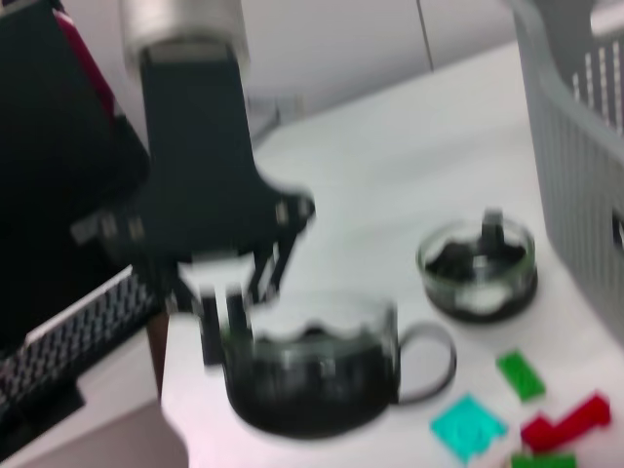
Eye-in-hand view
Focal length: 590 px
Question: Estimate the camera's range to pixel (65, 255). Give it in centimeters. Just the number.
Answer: 75.1

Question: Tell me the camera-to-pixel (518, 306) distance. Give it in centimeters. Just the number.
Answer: 39.2

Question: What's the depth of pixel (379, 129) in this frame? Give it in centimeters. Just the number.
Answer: 64.9

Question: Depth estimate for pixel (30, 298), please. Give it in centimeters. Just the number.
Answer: 74.5

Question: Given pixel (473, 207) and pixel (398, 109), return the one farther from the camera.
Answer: pixel (398, 109)

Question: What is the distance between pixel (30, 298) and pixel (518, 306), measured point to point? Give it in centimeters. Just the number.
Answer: 60.5

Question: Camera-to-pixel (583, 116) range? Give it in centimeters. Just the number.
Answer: 27.6

